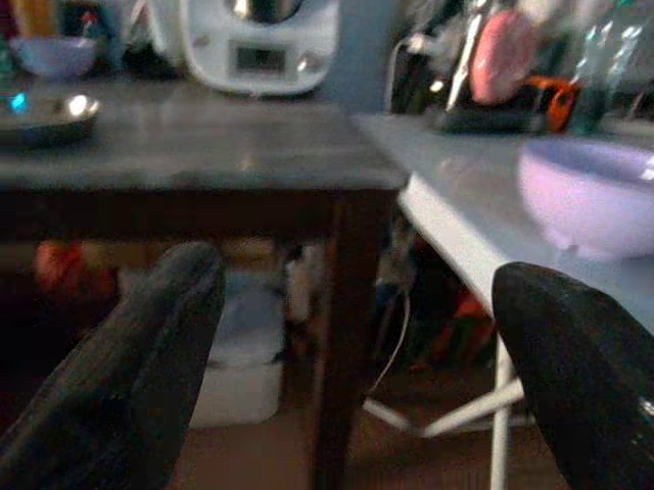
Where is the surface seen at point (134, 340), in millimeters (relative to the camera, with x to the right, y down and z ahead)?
(-30, 15, 62)

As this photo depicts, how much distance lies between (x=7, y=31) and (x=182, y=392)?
1.058 metres

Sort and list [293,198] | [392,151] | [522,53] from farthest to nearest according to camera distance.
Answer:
[522,53]
[392,151]
[293,198]

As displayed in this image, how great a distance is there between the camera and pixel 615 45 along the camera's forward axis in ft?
2.252

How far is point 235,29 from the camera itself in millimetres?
753

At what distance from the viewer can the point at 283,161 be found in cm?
44.9

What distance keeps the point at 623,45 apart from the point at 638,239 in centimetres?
61.0

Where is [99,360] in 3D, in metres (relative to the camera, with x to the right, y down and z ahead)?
(-0.033, 0.017, 0.059)

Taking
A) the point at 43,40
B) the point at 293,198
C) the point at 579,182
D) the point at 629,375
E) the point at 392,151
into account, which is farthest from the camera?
the point at 43,40

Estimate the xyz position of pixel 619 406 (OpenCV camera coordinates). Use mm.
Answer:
(43, 24, 61)

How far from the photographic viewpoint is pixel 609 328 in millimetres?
68

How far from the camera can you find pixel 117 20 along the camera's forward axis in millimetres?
886

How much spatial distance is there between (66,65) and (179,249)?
88.5cm

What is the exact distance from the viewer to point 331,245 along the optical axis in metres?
0.515

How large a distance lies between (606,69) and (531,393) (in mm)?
828

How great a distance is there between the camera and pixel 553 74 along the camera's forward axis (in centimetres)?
79.5

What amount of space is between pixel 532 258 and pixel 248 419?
852mm

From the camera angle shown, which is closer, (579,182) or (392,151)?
(579,182)

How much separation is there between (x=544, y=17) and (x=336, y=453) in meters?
0.927

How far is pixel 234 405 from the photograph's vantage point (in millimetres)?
932

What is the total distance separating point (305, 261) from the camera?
1070 mm

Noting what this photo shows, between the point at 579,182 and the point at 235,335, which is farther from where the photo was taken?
the point at 235,335

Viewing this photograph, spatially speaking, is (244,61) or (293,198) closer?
(293,198)
